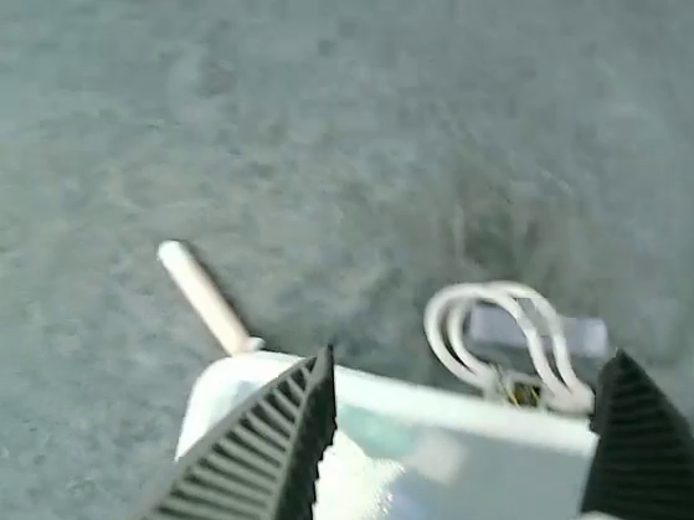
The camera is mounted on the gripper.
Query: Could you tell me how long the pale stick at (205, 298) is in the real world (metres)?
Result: 0.070 m
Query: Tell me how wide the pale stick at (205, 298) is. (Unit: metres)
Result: 0.014 m
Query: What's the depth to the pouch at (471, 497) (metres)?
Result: 0.252 m
